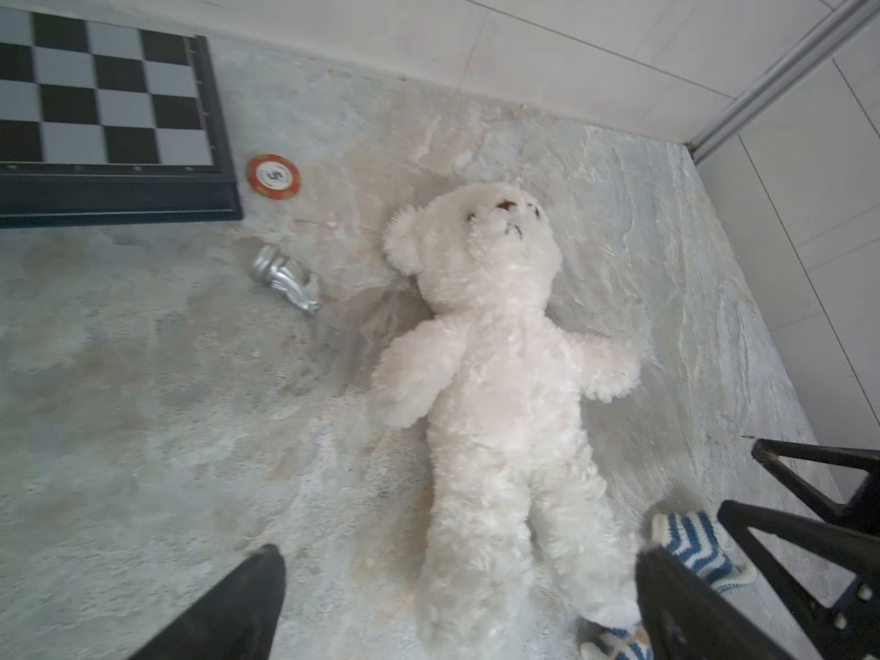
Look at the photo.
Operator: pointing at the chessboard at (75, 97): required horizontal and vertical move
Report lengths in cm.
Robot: 23.7 centimeters left, then 11.8 centimeters up
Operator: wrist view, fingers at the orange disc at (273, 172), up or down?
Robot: Up
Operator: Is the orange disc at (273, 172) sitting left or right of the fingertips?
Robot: Left
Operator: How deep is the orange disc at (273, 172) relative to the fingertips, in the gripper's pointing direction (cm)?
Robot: 27.6 centimeters
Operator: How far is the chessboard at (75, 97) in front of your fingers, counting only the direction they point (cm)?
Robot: 21.6 centimeters
